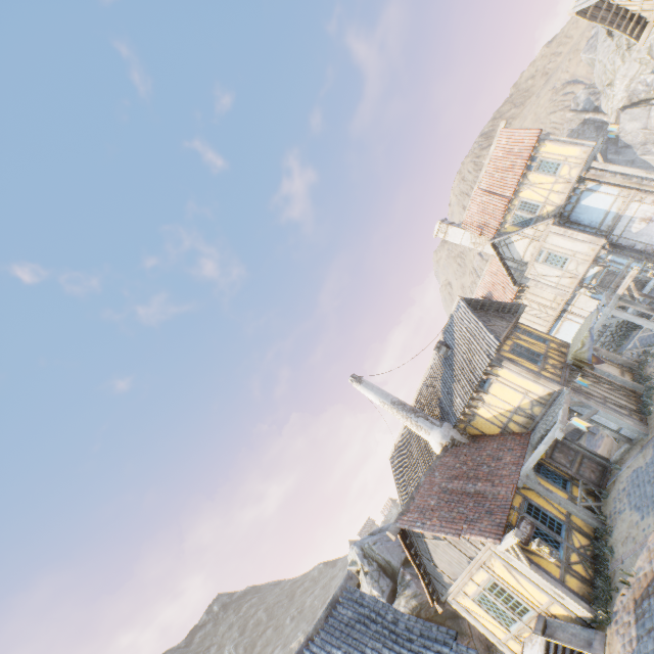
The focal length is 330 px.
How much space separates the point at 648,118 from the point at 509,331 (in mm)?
47454

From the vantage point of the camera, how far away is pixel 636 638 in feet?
25.6

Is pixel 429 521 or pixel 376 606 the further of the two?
pixel 429 521

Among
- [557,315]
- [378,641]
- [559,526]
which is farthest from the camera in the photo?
[557,315]

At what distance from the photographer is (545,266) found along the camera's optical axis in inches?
856

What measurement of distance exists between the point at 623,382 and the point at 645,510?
667 cm

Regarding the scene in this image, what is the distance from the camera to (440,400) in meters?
18.4

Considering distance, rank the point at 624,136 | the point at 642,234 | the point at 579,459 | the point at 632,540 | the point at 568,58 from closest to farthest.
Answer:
the point at 632,540
the point at 579,459
the point at 642,234
the point at 624,136
the point at 568,58

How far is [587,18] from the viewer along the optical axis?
14469mm

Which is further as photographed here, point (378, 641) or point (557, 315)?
point (557, 315)

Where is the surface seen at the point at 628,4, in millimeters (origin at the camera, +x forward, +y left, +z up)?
(14078, -13000, 13880)

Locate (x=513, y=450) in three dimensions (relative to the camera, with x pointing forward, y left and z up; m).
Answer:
(14.35, -8.18, -5.40)

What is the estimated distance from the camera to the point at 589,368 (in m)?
15.1

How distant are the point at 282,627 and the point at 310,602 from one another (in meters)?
7.61

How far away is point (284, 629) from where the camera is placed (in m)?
73.2

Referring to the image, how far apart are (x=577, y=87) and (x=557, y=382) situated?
286 ft

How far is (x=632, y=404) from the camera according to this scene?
13812 millimetres

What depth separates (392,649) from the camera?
777 cm

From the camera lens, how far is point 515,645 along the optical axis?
1119cm

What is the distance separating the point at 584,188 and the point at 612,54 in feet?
136

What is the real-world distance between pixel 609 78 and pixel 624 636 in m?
62.7

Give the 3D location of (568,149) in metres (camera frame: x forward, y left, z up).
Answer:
(19.69, -14.55, 10.67)

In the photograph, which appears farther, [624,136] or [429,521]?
[624,136]
